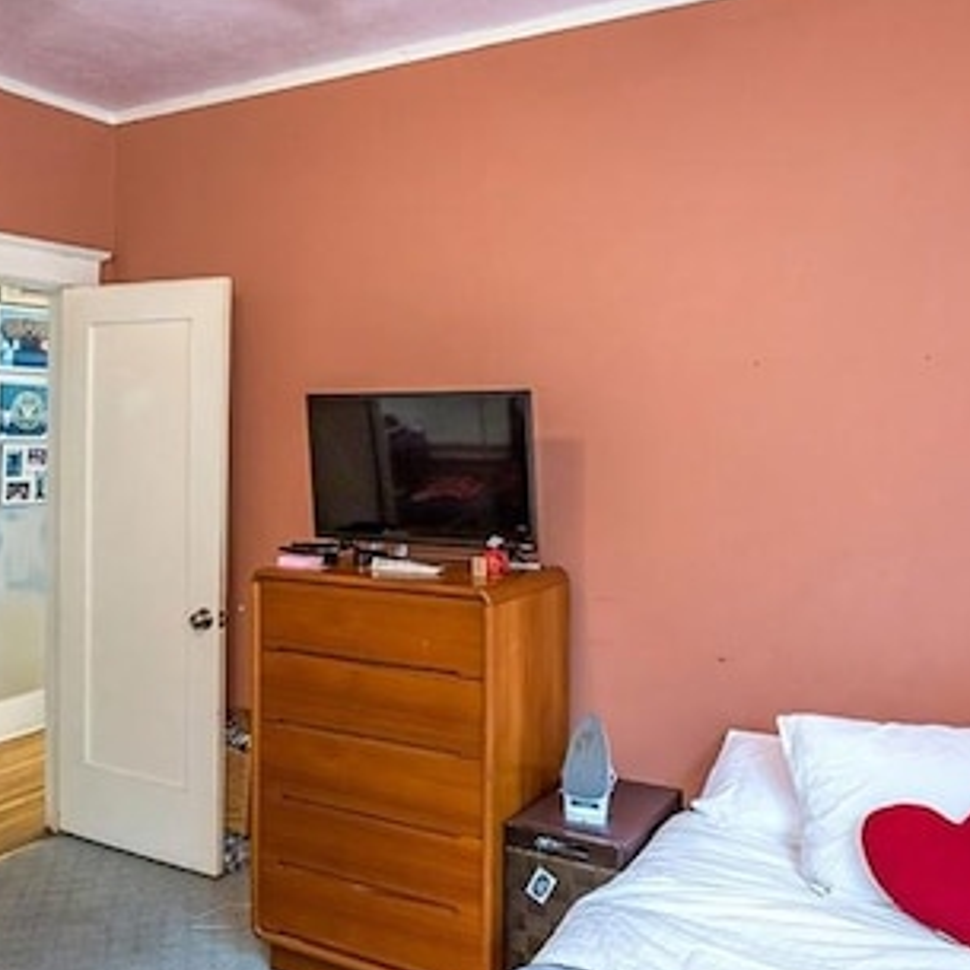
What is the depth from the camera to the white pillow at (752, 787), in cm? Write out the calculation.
Edges: (768, 732), (769, 843)
Real size across the line of sight: about 26.4 cm
Size in pixels = sqrt((769 - 768)^2 + (843 - 732)^2) = 111 px
Focal length: about 1040 px
Depth = focal length * real size / size in pixels = 1040 * 26.4 / 111 = 247.4 cm
